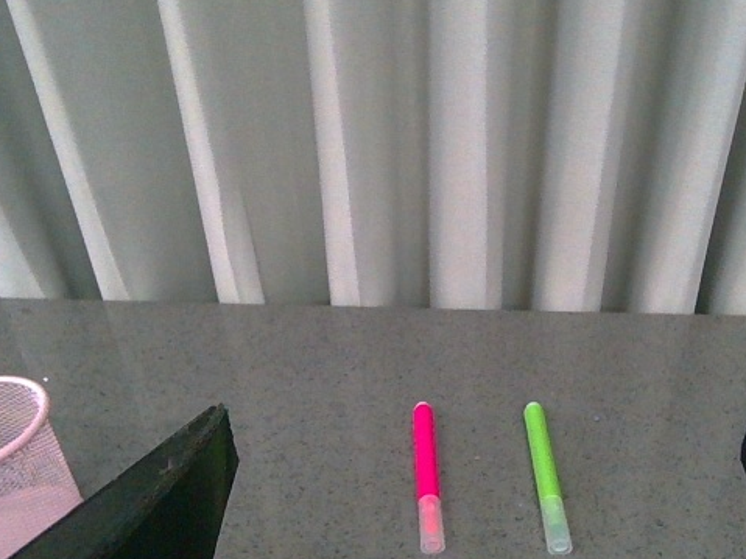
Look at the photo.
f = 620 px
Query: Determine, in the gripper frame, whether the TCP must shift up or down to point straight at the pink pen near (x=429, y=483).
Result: Down
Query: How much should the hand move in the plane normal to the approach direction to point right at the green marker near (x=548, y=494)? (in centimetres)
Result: 7.4 cm to the right and 26.2 cm down
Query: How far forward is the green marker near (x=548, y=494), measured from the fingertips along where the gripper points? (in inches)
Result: Roughly 8.6 in
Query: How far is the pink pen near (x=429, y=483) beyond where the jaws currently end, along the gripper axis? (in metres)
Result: Roughly 0.227 m
